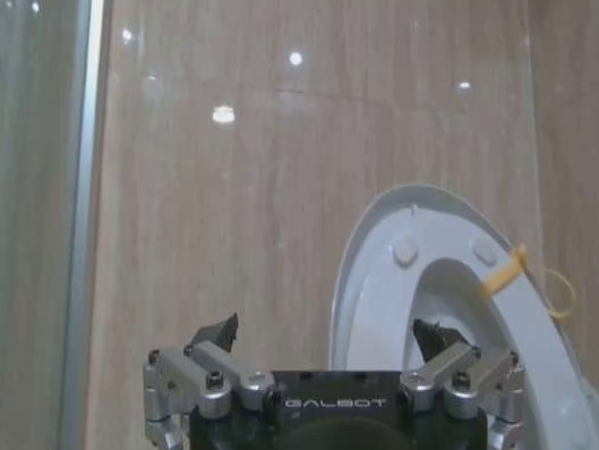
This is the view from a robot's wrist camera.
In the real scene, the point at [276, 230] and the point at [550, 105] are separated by 28.5 in, point to point.
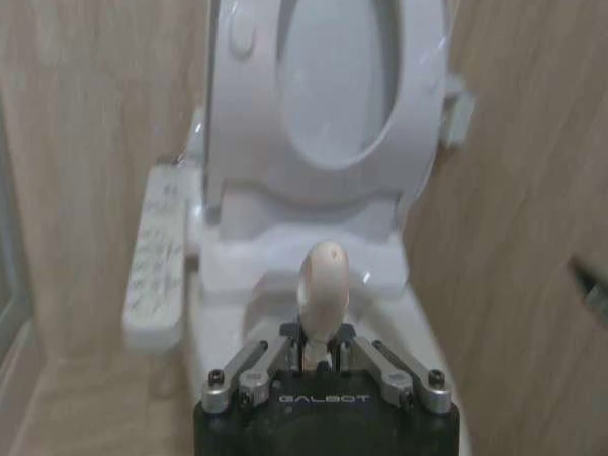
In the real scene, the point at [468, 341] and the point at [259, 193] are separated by 23.6 in, point to point.
